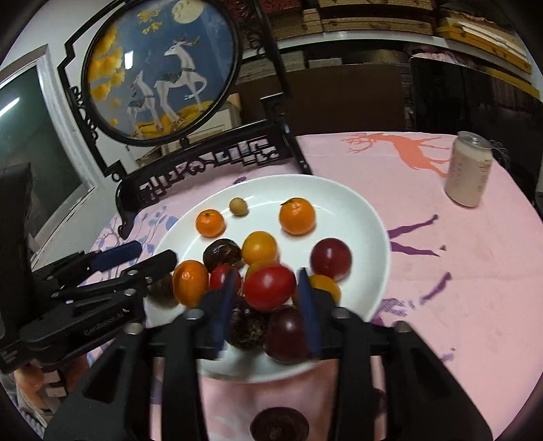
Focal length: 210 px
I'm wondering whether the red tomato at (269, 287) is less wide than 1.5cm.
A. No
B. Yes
A. No
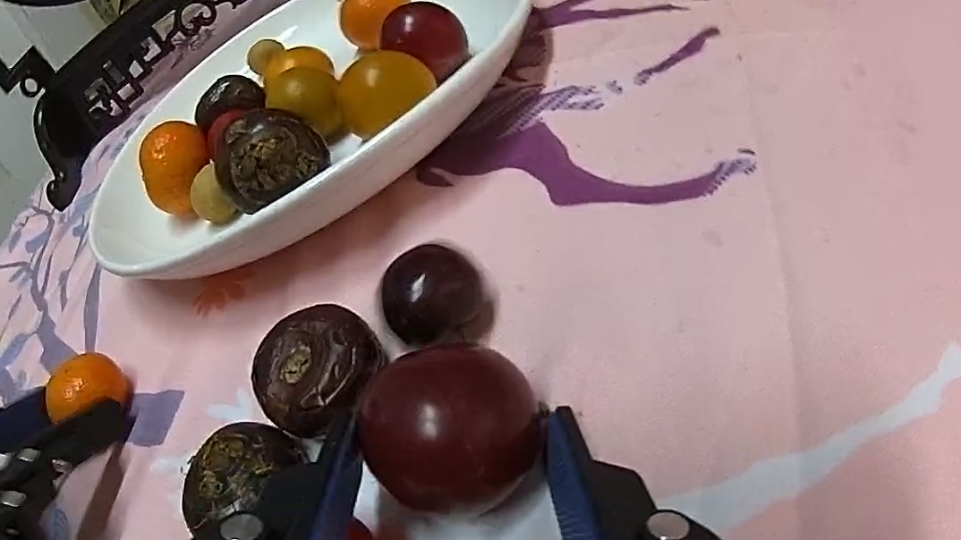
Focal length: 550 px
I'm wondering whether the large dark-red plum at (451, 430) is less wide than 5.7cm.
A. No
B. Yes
B. Yes
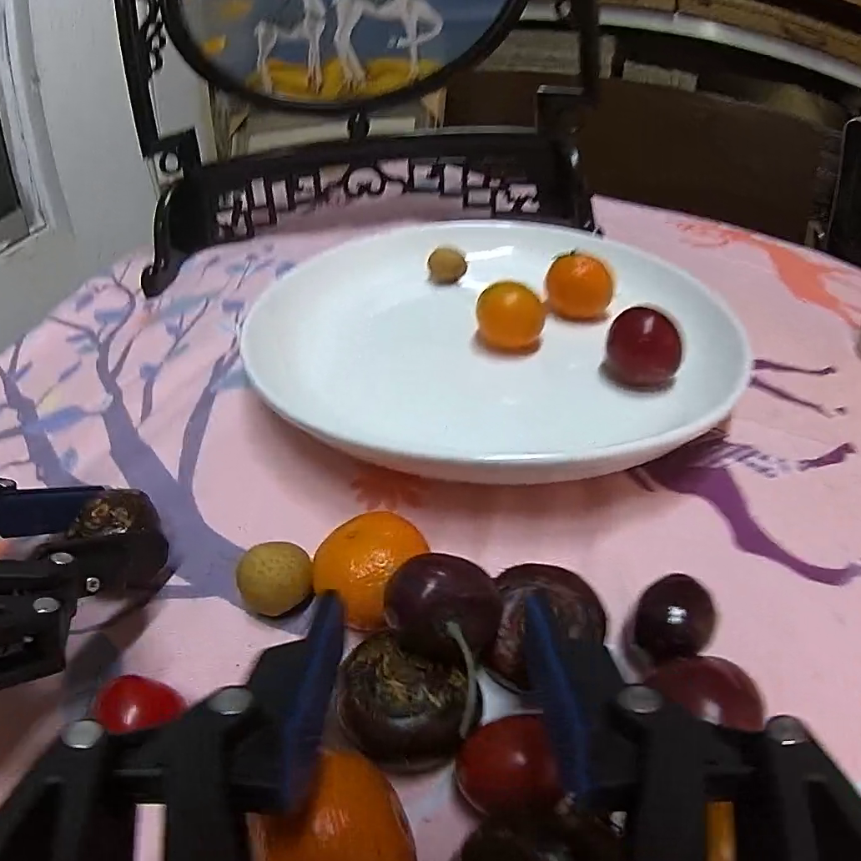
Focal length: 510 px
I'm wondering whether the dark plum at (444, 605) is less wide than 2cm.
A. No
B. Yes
A. No
